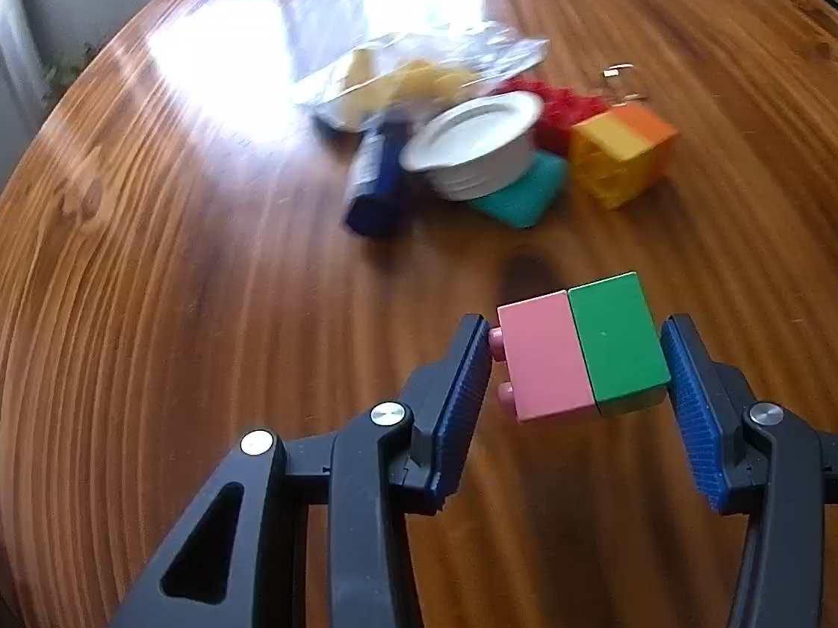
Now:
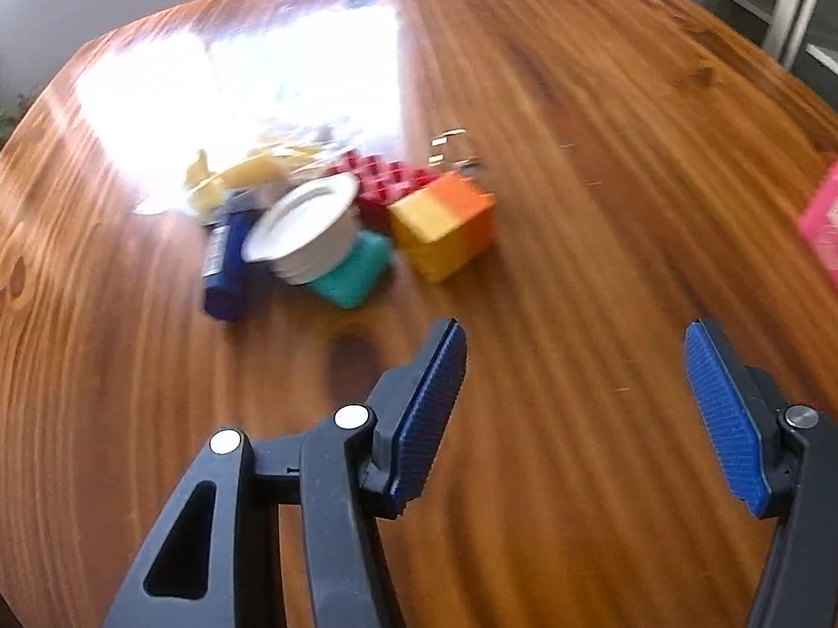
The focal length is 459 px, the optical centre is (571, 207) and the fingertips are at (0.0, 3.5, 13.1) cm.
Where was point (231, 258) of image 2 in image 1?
[387, 167]
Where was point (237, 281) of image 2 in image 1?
[393, 192]
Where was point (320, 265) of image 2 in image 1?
[492, 180]
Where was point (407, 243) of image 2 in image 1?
[584, 166]
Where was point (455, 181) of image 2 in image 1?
[635, 109]
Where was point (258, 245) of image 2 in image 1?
[422, 155]
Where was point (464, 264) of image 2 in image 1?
[639, 193]
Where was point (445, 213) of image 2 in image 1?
[633, 135]
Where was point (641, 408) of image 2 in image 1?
[813, 339]
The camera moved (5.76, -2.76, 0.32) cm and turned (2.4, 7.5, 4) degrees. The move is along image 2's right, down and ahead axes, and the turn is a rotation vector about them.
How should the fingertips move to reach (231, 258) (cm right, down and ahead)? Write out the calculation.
Same point in image 1: (387, 167)
Lens distortion: too large to triangulate
Estimated depth ≈ 17.4 cm
Right of the camera ≈ -16.3 cm
Down from the camera ≈ 2.4 cm
Offset = (right, down, depth) - fingertips = (-16.3, 2.4, 17.4) - (0.0, 3.5, 13.1) = (-16.3, -1.1, 4.3) cm
Between the fingers? no
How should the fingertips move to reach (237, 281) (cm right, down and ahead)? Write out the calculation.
Same point in image 1: (393, 192)
Lens distortion: too large to triangulate
Estimated depth ≈ 17.1 cm
Right of the camera ≈ -15.7 cm
Down from the camera ≈ 3.5 cm
Offset = (right, down, depth) - fingertips = (-15.7, 3.5, 17.1) - (0.0, 3.5, 13.1) = (-15.7, 0.0, 4.0) cm
Between the fingers? no
